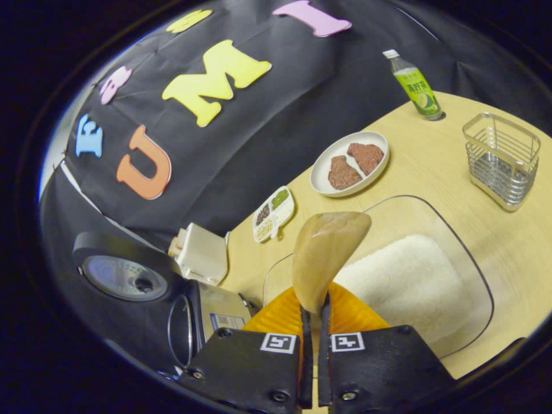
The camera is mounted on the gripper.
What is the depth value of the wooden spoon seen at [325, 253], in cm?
8.3cm
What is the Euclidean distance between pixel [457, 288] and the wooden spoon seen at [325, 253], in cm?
17.7cm
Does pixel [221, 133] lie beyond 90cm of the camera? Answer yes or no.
No
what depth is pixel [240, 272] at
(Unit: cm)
50.0cm
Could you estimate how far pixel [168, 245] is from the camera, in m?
0.866m
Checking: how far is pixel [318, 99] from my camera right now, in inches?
20.6in
